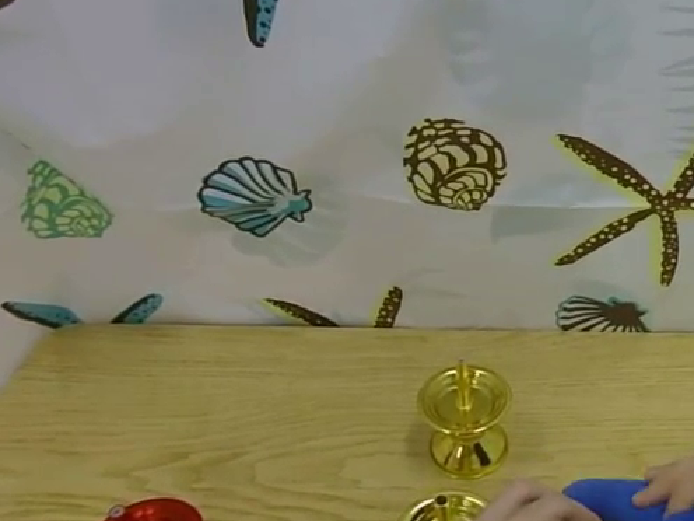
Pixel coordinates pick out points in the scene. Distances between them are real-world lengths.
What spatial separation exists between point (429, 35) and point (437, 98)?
0.054m

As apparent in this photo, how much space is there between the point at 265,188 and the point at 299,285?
140mm

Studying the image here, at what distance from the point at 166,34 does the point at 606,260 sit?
393 millimetres

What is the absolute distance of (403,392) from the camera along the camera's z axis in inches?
27.55

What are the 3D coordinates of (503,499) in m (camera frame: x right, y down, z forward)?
(0.080, 0.138, 0.387)

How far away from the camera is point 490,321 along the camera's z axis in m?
0.739

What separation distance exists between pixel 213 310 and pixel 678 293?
0.458m

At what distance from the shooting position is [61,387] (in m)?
0.780

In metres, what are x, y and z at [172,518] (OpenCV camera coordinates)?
(-0.106, 0.184, 0.546)

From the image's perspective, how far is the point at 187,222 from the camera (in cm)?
70.8

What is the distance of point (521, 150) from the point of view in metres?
0.556

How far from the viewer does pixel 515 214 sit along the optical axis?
2.008 feet

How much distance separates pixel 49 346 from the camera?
2.748 ft

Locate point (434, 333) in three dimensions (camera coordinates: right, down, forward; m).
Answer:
(0.087, 0.081, 0.754)

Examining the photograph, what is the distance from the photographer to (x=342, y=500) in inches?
24.52

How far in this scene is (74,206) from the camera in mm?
737
